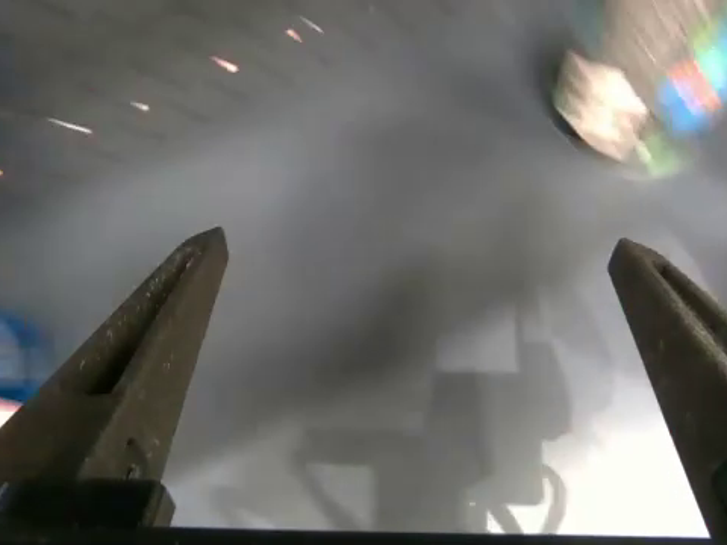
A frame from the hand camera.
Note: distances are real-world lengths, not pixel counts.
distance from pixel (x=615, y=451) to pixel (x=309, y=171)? 178mm
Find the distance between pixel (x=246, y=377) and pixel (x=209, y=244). 99mm
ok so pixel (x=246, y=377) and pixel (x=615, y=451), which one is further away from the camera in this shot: pixel (x=246, y=377)
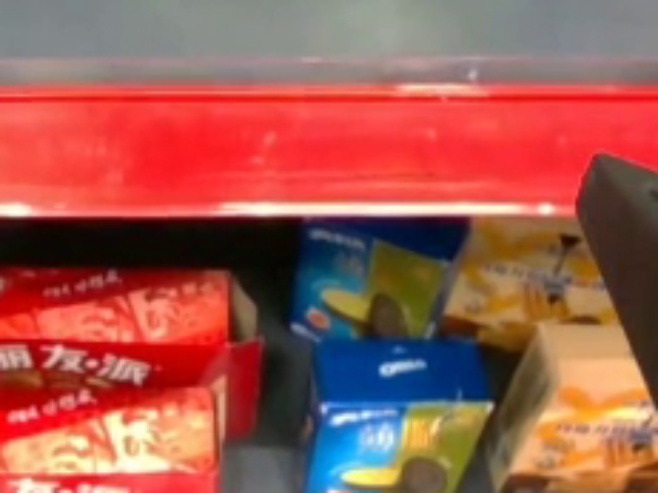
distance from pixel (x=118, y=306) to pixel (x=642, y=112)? 307mm
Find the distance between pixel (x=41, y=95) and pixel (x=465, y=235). 346mm
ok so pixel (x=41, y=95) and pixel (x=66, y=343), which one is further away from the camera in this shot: pixel (x=66, y=343)
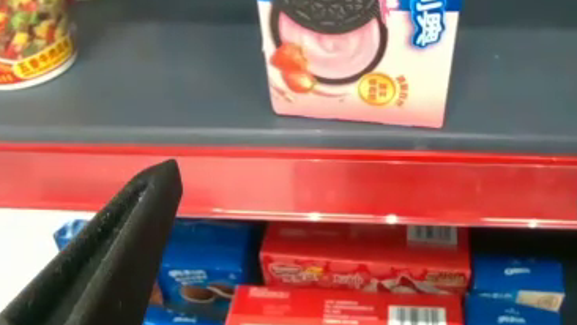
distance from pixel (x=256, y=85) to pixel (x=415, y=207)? 118mm
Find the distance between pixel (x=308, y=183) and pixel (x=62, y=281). 177mm
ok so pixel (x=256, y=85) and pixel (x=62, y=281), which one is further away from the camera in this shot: pixel (x=256, y=85)
